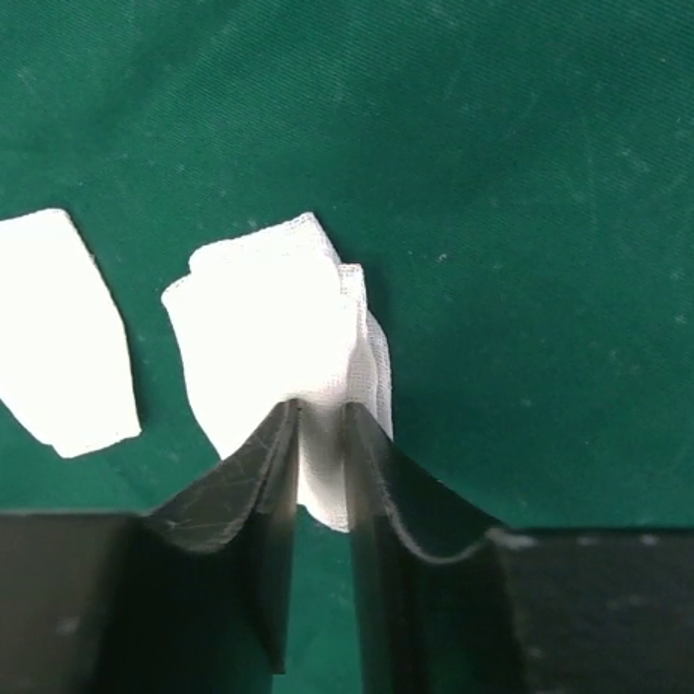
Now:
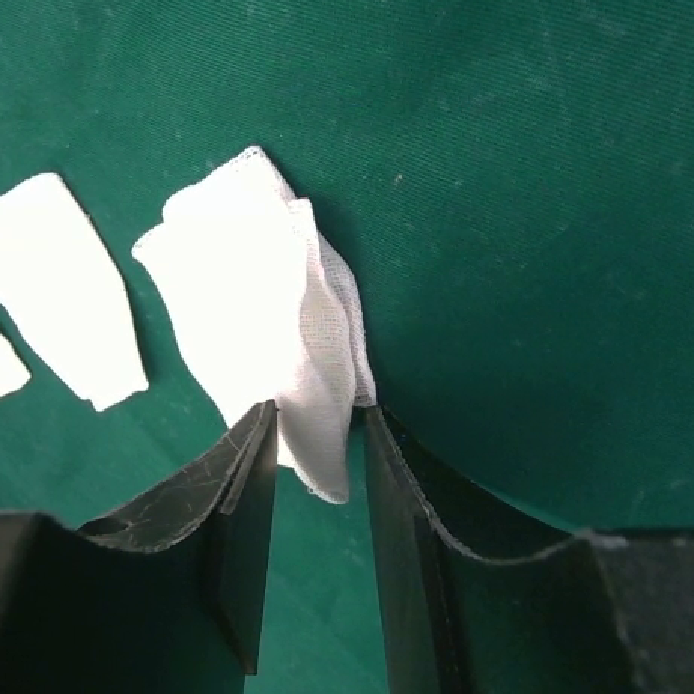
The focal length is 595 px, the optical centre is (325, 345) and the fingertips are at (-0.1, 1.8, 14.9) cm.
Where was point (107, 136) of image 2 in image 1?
[134, 181]
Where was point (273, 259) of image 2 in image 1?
[317, 318]
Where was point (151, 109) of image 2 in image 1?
[196, 163]
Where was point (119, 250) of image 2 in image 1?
[125, 294]
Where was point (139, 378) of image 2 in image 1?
[132, 423]
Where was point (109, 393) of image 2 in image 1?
[86, 439]
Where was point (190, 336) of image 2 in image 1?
[199, 382]
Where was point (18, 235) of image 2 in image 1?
[5, 268]
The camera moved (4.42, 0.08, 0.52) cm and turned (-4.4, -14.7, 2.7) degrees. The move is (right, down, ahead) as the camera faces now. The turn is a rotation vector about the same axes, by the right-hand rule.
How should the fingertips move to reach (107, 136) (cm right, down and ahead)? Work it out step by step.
In image 1: (134, 181)
Lens distortion: small
Corrected for the turn = (134, 181) rotated by (4.4, 14.7, -2.7) degrees = (282, 145)
Shift in x = 282 - 107 = 175 px
Pixels from centre = 282 - 325 = -43 px
Depth = (focal length * move right - pixels from centre * move ahead) / shift = (595 * 4.42 - (-43) * 0.52) / 175 = (2629.9 - (-22.36)) / 175 = 2652.26 / 175 = 15.2 cm
Right of the camera = (x - centre x) * depth / focal length = (107 - 325) * 15.2 / 595 = -5.6 cm
Down from the camera = (y - centre y) * depth / focal length = (136 - 345) * 15.2 / 595 = -5.3 cm
From the fingertips = (right, down, depth) - fingertips = (-5.6, -5.3, 15.2) - (-0.1, 1.8, 14.9) = (-5.5, -7.1, 0.3) cm
Between the fingers? no
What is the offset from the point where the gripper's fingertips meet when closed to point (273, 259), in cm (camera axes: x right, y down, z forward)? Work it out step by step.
In image 1: (317, 318)
Lens distortion: small
Corrected for the turn = (317, 318) rotated by (4.4, 14.7, -2.7) degrees = (471, 267)
Shift in x = 471 - 273 = 198 px
Pixels from centre = 471 - 325 = 146 px
Depth = (focal length * move right - pixels from centre * move ahead) / shift = (595 * 4.42 - 146 * 0.52) / 198 = (2629.9 - 75.92) / 198 = 2553.98 / 198 = 12.9 cm
Right of the camera = (x - centre x) * depth / focal length = (273 - 325) * 12.9 / 595 = -1.1 cm
Down from the camera = (y - centre y) * depth / focal length = (259 - 345) * 12.9 / 595 = -1.9 cm
From the fingertips = (right, down, depth) - fingertips = (-1.1, -1.9, 12.9) - (-0.1, 1.8, 14.9) = (-1.0, -3.7, -2.0) cm
Between the fingers? no
